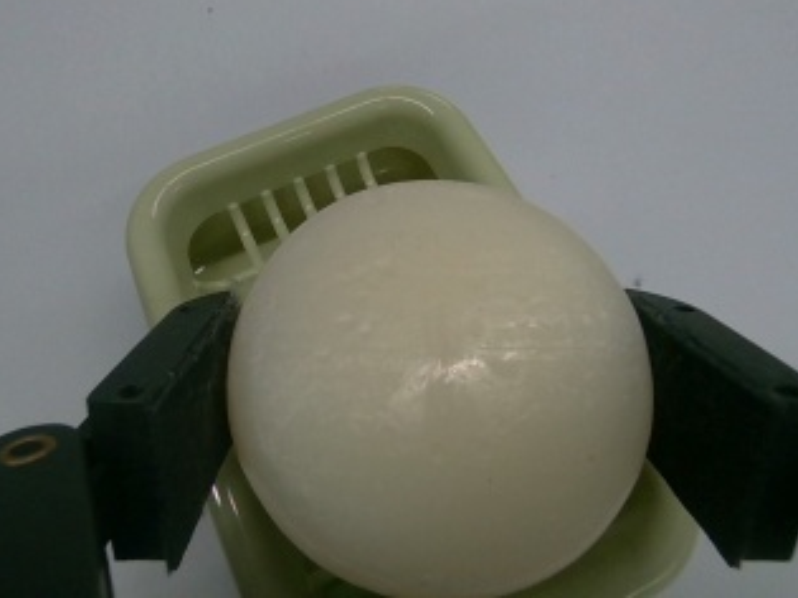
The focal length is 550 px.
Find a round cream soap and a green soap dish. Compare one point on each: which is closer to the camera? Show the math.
Round cream soap: at (442, 388), depth ≈ 7.1 cm
Green soap dish: at (219, 211), depth ≈ 13.5 cm
Depths: 7.1 < 13.5
Answer: round cream soap
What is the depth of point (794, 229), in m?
0.155
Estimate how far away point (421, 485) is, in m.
0.069
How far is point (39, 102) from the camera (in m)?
0.176
